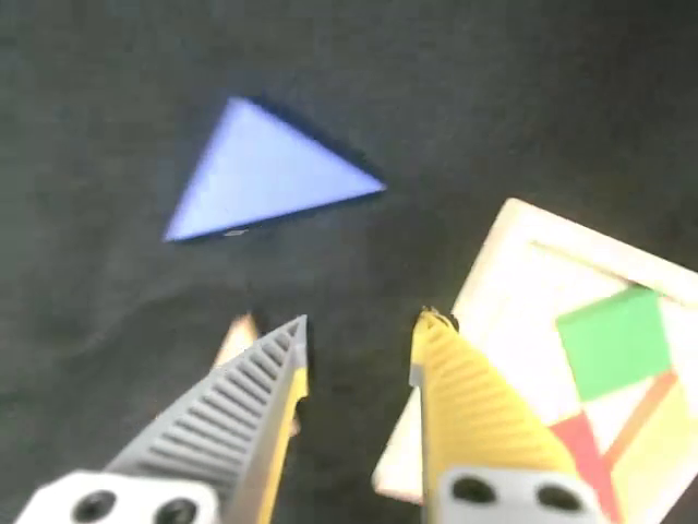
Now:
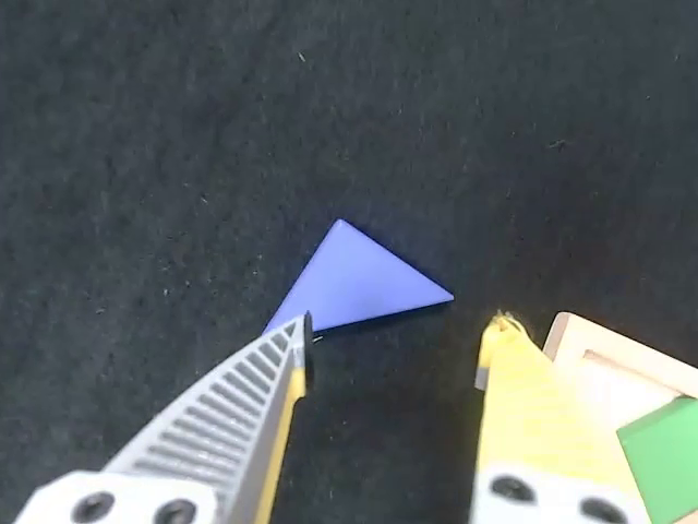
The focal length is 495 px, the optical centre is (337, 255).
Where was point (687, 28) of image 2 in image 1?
out of view
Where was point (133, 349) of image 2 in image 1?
[36, 252]
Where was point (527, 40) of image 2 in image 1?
out of view
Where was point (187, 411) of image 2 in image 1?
on the gripper
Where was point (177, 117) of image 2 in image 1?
out of view
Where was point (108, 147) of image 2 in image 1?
out of view
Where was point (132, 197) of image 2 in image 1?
out of view
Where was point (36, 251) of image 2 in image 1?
out of view
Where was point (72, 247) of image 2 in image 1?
out of view
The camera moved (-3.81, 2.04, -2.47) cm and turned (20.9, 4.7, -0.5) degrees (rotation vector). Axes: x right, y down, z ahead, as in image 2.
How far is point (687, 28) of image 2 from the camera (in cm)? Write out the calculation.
Same point in image 1: out of view, so can't triangulate
Depth by eye ≈ 19.0 cm
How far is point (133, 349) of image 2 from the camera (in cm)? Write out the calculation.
Same point in image 1: (36, 252)
Lens distortion: small
Corrected for the turn = (36, 252) rotated by (-20.9, -4.7, 0.5) degrees = (-48, 443)
Shift in x = -48 − 133 = -181 px
Pixels from centre = -48 − 337 = -385 px
Depth = (focal length × move right − pixels from centre × move ahead) / shift = (495 × (-3.81) − (-385) × (-2.47)) / (-181) = (-1885.95 − 950.95) / (-181) = -2836.9 / (-181) = 15.7 cm
